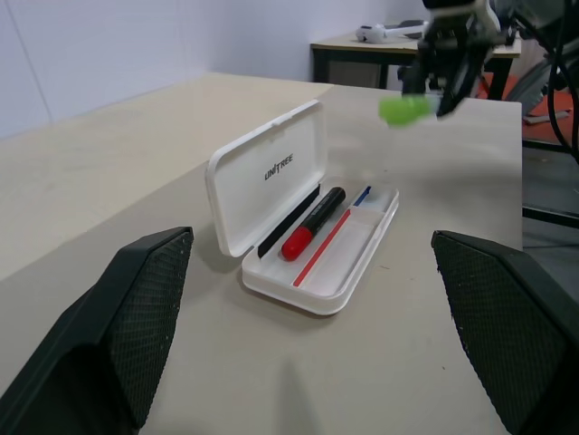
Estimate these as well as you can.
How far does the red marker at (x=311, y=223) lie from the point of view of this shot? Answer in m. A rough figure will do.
That's 0.34 m.
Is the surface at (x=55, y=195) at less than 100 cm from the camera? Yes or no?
yes
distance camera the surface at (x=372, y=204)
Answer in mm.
Roughly 394 mm from the viewpoint.
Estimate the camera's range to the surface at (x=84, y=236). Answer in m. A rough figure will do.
It's roughly 0.36 m from the lens.
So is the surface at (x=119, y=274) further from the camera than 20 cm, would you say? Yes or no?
no
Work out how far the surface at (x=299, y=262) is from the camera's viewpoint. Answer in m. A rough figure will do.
Roughly 0.31 m from the viewpoint.
